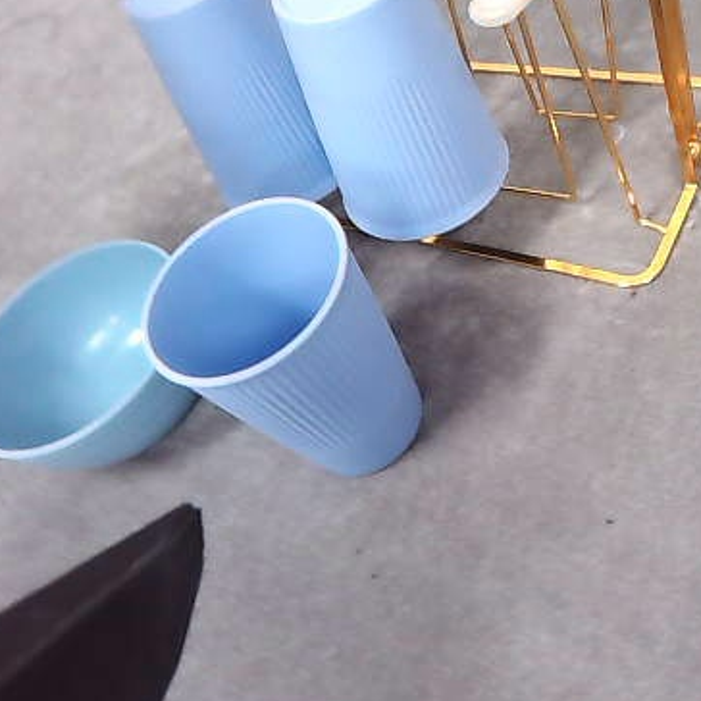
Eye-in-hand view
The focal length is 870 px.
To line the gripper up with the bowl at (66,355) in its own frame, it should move 20.1 cm left and 10.3 cm down.
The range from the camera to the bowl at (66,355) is 44.0 cm.
